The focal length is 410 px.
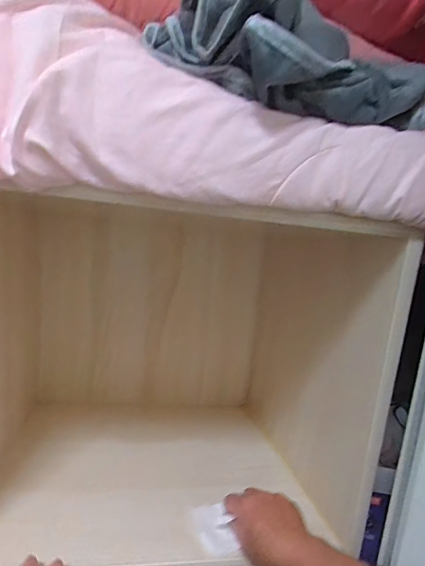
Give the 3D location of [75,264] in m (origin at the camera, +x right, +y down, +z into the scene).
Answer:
(-0.280, -0.033, 0.865)

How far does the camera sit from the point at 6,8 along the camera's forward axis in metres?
0.356

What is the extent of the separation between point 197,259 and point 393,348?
0.519m

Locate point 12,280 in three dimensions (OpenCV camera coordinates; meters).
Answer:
(-0.314, 0.000, 0.661)

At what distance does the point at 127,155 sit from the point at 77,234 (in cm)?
52.4

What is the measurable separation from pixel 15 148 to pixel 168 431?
752mm

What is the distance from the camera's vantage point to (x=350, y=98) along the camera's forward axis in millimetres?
414

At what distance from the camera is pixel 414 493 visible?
0.414 m

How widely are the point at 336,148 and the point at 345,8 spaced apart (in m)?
0.287

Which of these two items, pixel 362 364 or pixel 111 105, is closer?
pixel 111 105

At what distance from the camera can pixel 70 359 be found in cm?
86.7

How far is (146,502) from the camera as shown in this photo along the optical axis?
0.583 m

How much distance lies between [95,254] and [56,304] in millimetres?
131

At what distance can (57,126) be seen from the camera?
13.98 inches

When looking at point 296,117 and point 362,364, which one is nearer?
point 296,117

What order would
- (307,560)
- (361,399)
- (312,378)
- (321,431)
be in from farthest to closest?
1. (312,378)
2. (321,431)
3. (361,399)
4. (307,560)

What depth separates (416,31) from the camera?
0.808 metres

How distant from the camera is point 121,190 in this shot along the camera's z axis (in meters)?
0.394

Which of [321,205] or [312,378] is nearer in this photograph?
[321,205]

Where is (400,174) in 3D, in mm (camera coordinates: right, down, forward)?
(185, -103, 424)

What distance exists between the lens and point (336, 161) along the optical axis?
41.3 centimetres

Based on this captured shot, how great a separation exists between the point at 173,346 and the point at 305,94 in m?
0.643

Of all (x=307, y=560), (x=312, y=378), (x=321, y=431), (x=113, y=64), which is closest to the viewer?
(x=113, y=64)
